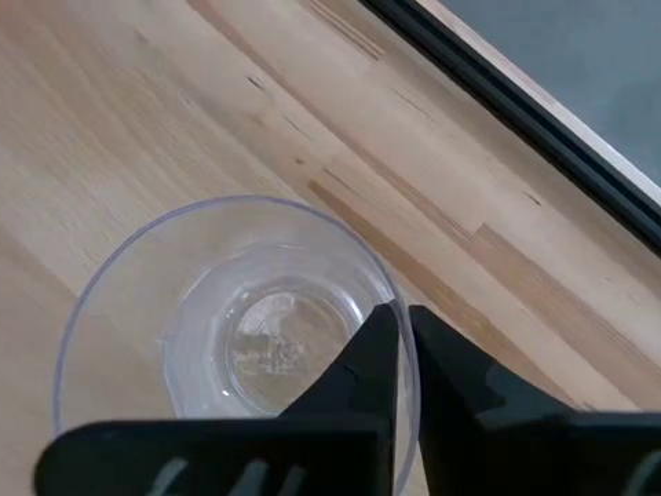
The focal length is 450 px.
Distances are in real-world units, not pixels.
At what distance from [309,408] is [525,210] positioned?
311 mm

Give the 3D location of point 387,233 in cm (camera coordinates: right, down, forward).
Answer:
(4.3, -1.1, 32.9)

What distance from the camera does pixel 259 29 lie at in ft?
1.169

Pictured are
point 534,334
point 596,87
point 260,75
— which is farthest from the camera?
point 596,87

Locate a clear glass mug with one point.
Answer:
[230,331]

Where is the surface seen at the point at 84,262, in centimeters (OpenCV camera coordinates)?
(-17.8, 1.1, 33.6)

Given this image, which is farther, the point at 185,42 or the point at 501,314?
the point at 185,42

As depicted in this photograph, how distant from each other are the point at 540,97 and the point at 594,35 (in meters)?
1.183

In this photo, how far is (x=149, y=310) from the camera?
32.4 cm

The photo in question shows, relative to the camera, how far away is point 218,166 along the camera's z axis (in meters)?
0.342

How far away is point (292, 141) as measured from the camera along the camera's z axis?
342 mm

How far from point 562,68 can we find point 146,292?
1311 mm

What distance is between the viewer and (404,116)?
341 mm

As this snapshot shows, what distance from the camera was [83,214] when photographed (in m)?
0.341

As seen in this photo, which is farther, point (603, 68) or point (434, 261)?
point (603, 68)

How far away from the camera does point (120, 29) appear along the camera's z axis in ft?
1.186

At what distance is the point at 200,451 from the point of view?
0.115 feet

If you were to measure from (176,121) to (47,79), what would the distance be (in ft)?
0.352
